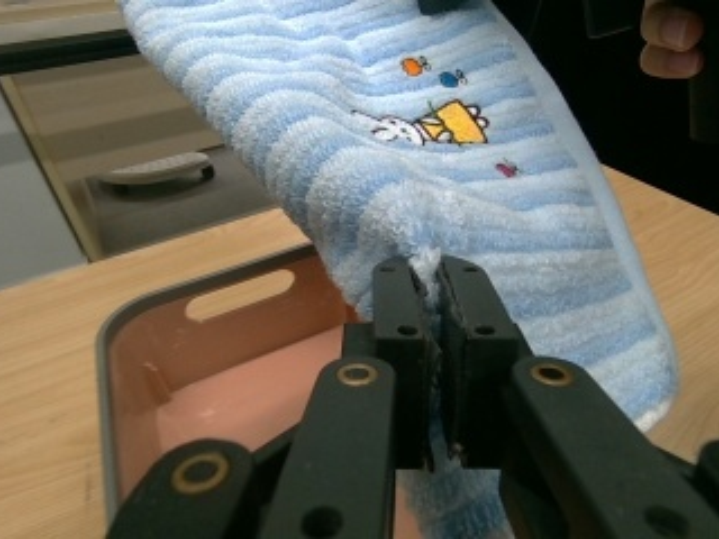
Work out which of point (558, 131) and point (43, 337) is closer to the camera. Return JSON. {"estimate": "point (558, 131)"}
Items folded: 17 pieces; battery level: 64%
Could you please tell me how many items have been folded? 17 pieces have been folded.
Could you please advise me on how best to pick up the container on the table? Hold it by the handle slot.
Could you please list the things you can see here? I can see a blue towel, a pink tray with a grey rim, a wooden table, a black gripper and part of a hand.
Give the depth of point (243, 207) relative to the camera. Report lengths in metres. Return JSON. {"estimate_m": 1.783}
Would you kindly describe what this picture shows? A black gripper is holding a fluffy, striped blue cloth with embroidered decorations above a wooden surface, beside an open pinkish container.
I wonder if the tray near (111, 371) is further away from the camera than point (706, 367). Return JSON. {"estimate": false}
